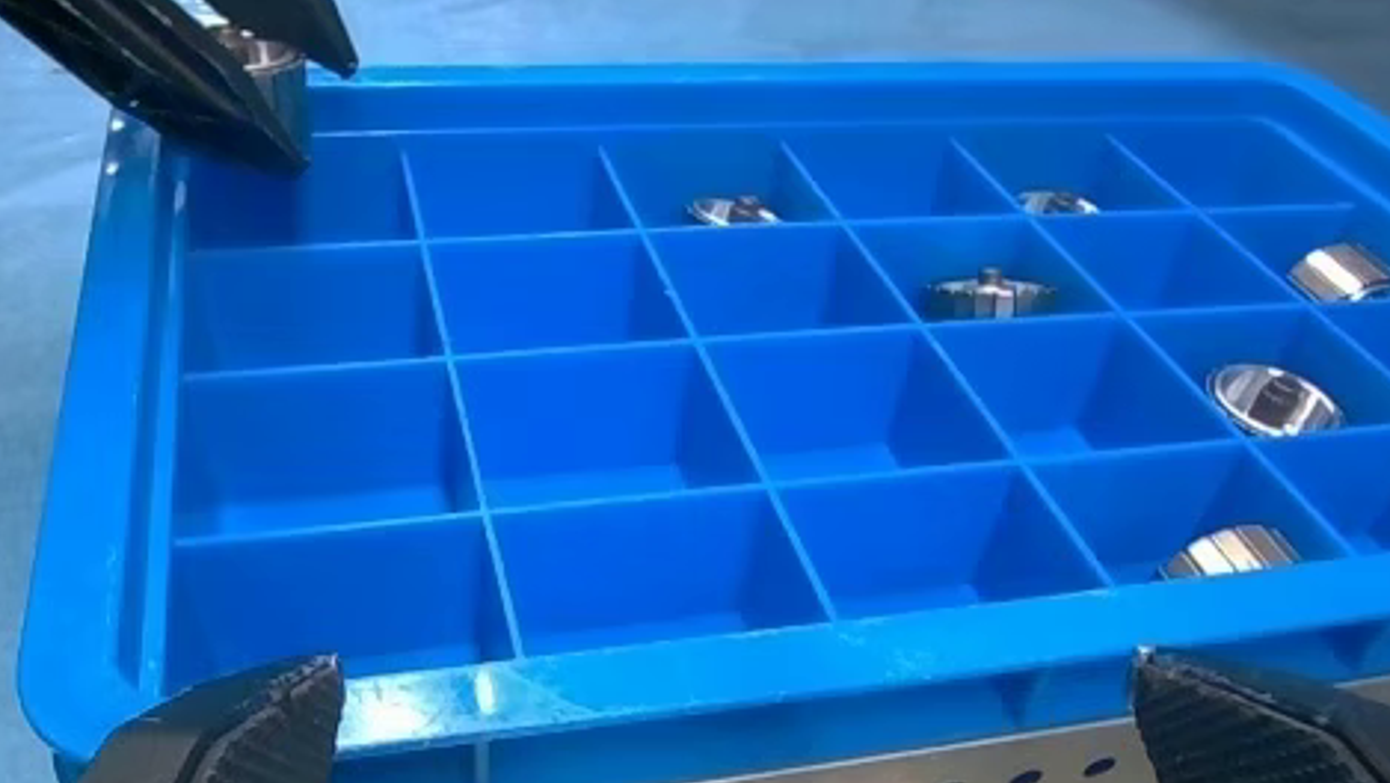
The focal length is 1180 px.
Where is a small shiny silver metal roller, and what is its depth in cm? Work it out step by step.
Pixel: (1246, 544)
Edges: (1172, 557), (1290, 542)
Span in the image = √((1290 − 1172)² + (557 − 542)²) = 119 px
Physical span ≈ 2.5 cm
Distance from the camera = focal length × physical span ÷ span in the image = 1180 × 2.5 ÷ 119 = 24.8 cm
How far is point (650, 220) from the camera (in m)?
0.36
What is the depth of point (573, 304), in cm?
31.2
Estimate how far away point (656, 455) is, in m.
0.29
